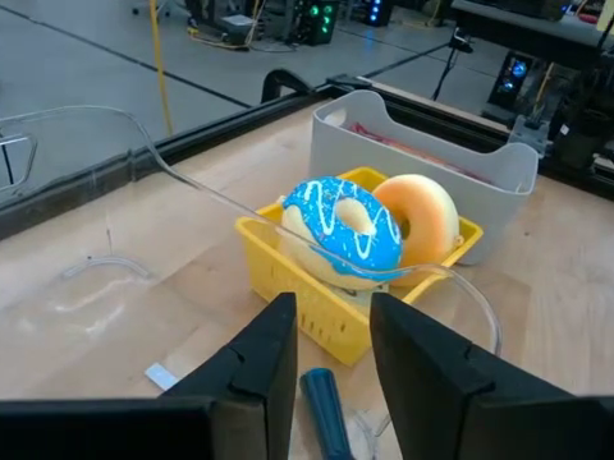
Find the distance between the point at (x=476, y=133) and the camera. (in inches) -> I'd estimate 24.1 in.
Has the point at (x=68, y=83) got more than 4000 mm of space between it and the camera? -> No.
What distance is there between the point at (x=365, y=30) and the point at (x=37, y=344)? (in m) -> It comes to 5.986 m.
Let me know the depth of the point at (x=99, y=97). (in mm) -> Its depth is about 2515 mm.
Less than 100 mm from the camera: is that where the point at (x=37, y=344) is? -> No.
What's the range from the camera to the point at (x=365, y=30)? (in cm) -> 549.3 cm or so.
